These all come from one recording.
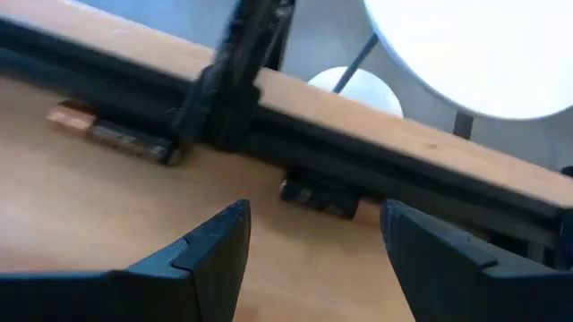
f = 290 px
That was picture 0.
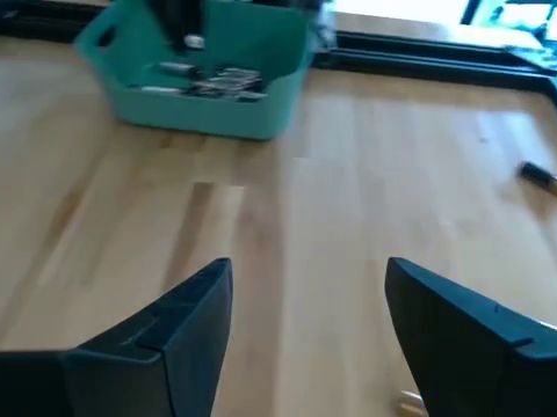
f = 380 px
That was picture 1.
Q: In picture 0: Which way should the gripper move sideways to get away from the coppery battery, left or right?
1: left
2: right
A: 2
